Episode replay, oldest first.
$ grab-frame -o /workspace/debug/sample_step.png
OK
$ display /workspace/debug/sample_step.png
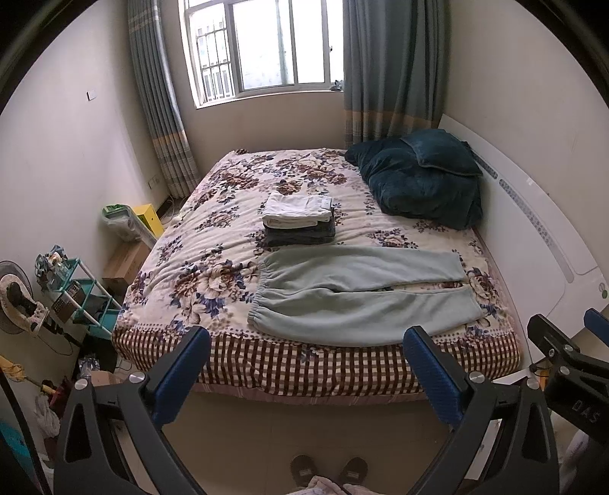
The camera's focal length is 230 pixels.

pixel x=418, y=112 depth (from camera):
1621 mm
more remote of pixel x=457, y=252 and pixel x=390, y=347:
Pixel x=457, y=252
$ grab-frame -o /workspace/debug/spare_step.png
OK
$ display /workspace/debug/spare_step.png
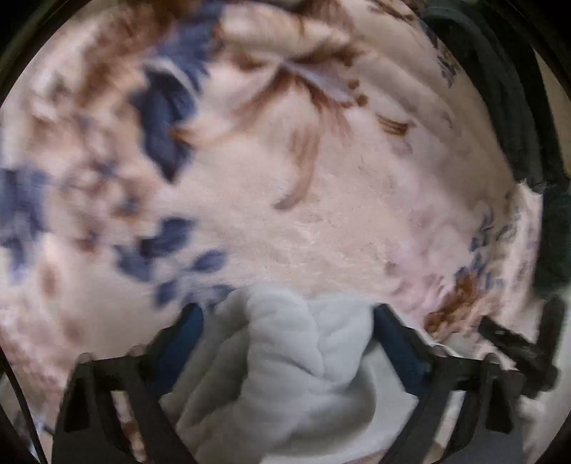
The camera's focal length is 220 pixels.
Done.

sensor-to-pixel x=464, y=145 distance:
105 mm
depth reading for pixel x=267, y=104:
78 mm
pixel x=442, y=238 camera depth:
123 mm
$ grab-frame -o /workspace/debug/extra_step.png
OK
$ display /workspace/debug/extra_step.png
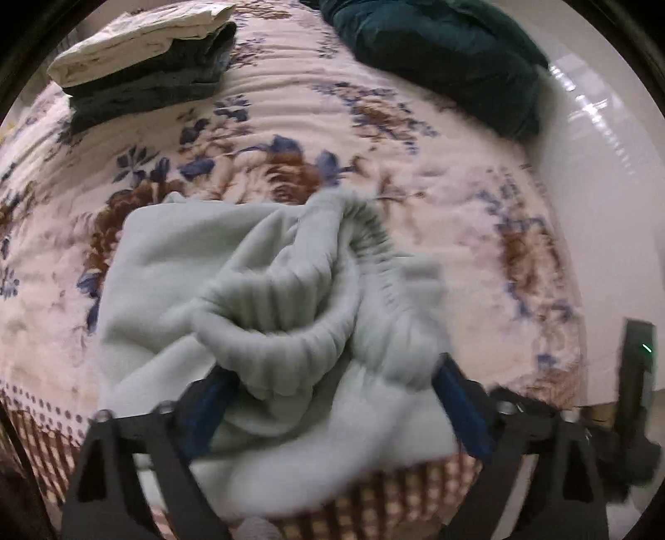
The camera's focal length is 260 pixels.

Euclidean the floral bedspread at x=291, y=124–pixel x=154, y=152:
192 mm
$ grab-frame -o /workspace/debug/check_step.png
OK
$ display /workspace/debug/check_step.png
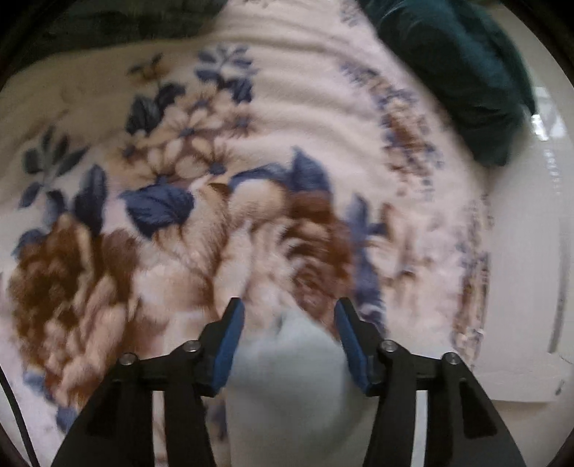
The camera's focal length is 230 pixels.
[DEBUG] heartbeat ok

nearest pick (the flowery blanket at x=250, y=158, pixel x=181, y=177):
Pixel x=181, y=177
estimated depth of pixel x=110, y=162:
103 mm
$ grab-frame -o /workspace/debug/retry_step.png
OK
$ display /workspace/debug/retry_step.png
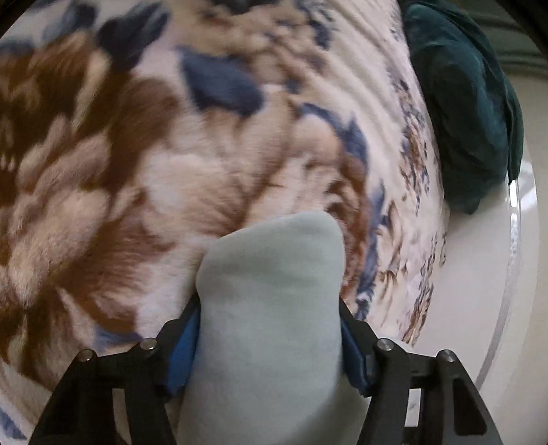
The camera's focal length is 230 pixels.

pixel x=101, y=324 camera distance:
65 mm
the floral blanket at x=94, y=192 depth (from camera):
63 mm
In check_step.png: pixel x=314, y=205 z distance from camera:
167 mm
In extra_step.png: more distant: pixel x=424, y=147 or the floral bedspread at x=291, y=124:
Pixel x=424, y=147
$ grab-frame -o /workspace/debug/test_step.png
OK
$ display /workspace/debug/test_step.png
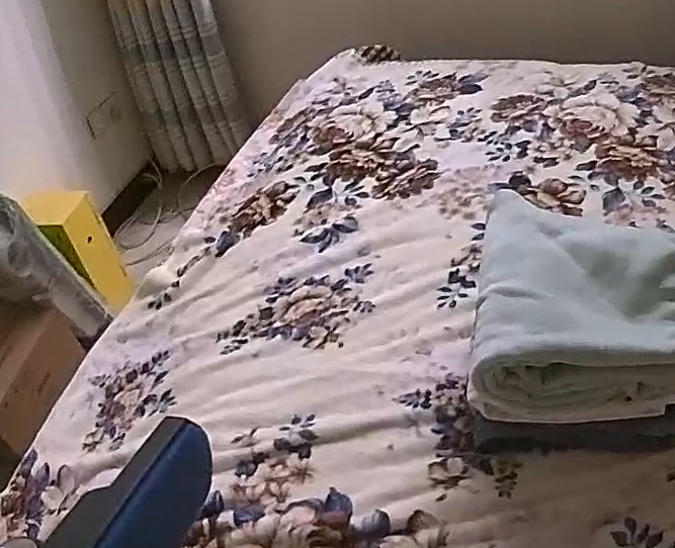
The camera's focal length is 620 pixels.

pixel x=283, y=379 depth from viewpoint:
978 mm
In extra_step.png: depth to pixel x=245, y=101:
293 mm
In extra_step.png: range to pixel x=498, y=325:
290 mm
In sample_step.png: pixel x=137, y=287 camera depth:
986 mm
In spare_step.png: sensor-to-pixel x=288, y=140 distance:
83 mm
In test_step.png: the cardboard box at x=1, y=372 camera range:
1518 mm
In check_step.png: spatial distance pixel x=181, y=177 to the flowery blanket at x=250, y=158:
49 mm
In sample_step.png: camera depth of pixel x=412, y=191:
1146 mm
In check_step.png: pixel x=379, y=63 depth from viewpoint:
250 mm
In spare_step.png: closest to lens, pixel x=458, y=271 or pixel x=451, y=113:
Pixel x=451, y=113
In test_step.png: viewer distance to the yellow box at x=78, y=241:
1800 mm
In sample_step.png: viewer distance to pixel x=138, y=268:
1544 mm
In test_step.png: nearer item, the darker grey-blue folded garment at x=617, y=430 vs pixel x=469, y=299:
The darker grey-blue folded garment at x=617, y=430
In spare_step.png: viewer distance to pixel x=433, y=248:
123 mm
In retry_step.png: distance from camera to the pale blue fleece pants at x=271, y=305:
82 mm
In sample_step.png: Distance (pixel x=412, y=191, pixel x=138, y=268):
2085 mm
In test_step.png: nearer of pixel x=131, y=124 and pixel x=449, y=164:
Pixel x=449, y=164
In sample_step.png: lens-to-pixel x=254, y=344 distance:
757 mm
